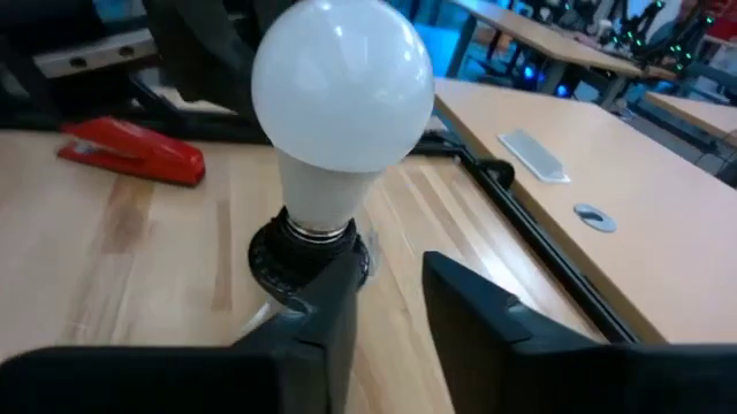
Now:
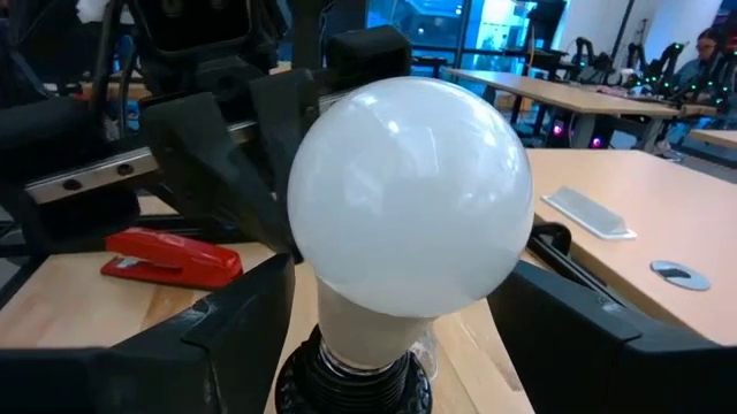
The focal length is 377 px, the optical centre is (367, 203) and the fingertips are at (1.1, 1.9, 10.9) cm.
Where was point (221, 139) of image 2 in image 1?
[224, 30]
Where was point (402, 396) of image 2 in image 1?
[349, 251]
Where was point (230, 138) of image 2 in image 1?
[233, 29]
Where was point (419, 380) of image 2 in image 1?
[362, 253]
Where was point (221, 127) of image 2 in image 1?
[224, 17]
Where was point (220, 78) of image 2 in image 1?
out of view
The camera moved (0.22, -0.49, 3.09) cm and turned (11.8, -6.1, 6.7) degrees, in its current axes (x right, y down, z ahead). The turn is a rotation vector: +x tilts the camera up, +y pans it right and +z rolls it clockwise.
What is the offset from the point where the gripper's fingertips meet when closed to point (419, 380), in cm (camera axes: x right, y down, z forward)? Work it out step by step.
In image 1: (362, 253)
Lens distortion: small
Corrected for the turn = (362, 253) rotated by (-11.8, 6.1, -6.7) degrees = (414, 334)
Disparity in y = 334 − 380 = -46 px
Pixels from centre = 334 − 203 = 131 px
Depth = (focal length × move down − pixels from centre × move ahead) / disparity = (377 × (-0.49) − 131 × 3.09) / (-46) = (-184.73 − 404.79) / (-46) = -589.52 / (-46) = 12.8 cm
Right of the camera = (x − centre x) × depth / focal length = (419 − 367) × 12.8 / 377 = 1.8 cm
Down from the camera = (y − centre y) × depth / focal length = (380 − 203) × 12.8 / 377 = 6.0 cm
From the fingertips = (right, down, depth) − fingertips = (1.8, 6.0, 12.8) − (1.1, 1.9, 10.9) = (0.7, 4.1, 1.9) cm
Would closing now pinch that exact spot? no
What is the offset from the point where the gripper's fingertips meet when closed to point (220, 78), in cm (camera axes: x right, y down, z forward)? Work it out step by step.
In image 1: out of view, so can't triangulate
Depth ≈ 16.9 cm
Right of the camera = (x − centre x) × depth / focal length = (220 − 367) × 16.9 / 377 = -6.6 cm
Down from the camera = (y − centre y) × depth / focal length = (78 − 203) × 16.9 / 377 = -5.6 cm
From the fingertips = (right, down, depth) − fingertips = (-6.6, -5.6, 16.9) − (1.1, 1.9, 10.9) = (-7.7, -7.5, 6.0) cm
Would closing now pinch that exact spot? no
